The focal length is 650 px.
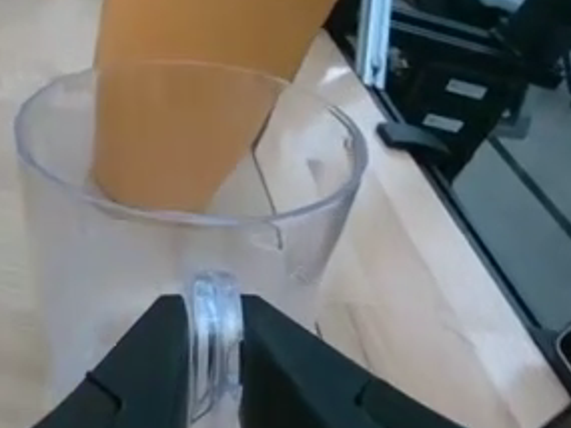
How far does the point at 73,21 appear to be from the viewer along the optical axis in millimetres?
466

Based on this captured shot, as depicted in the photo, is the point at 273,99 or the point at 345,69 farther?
the point at 345,69

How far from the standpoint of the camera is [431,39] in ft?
2.281

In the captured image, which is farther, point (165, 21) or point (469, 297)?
point (469, 297)

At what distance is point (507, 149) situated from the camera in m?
3.080

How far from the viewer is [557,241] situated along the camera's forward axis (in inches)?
100.22

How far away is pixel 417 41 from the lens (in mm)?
695

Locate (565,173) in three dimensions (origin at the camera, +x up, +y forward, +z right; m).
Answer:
(0.178, 3.091, 1.179)

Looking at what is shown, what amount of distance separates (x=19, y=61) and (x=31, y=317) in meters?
0.257

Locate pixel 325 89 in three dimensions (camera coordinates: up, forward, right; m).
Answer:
(0.100, 0.535, 0.029)

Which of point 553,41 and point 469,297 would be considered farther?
point 553,41

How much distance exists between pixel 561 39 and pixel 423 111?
157 mm

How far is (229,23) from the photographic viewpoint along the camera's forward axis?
186 millimetres

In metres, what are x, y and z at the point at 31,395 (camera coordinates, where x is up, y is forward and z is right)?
(-0.050, 0.167, -0.069)

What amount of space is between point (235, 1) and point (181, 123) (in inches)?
1.48

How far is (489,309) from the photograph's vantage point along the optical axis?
1.231 feet

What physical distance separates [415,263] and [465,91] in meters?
0.409

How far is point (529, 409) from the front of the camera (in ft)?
1.069

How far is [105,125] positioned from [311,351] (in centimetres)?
10.8

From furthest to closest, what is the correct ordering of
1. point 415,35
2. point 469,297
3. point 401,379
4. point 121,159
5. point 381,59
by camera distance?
point 415,35 → point 381,59 → point 469,297 → point 401,379 → point 121,159

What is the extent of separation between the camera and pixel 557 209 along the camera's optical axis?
2.768 meters

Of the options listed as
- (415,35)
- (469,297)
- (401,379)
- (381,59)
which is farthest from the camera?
(415,35)

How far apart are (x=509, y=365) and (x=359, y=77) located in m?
0.310
